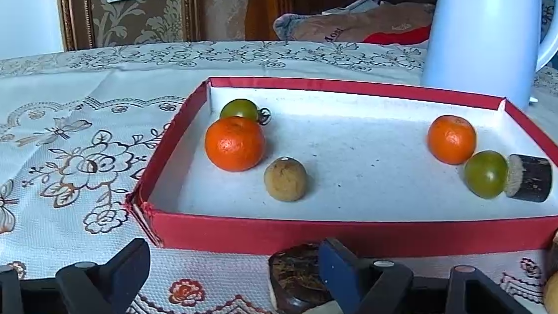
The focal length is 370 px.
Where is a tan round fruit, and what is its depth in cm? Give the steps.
Pixel: (284, 176)
Endpoints: (263, 179), (307, 179)
Span in pixels = 307 - 263 = 44 px
Physical span ≈ 2.7 cm
Distance from the camera = focal length · physical span / span in pixels = 370 · 2.7 / 44 = 22.7 cm
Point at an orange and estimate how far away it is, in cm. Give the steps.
Pixel: (234, 140)
Endpoints: (204, 144), (264, 144)
Span in pixels = 264 - 204 = 60 px
Physical span ≈ 4.2 cm
Distance from the camera = focal length · physical span / span in pixels = 370 · 4.2 / 60 = 25.9 cm
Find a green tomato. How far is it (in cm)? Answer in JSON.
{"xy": [486, 169], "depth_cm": 22.0}
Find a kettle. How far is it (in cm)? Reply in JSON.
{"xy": [486, 48], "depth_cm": 33.1}
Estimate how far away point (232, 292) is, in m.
0.181
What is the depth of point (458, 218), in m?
0.218
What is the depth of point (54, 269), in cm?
19.0
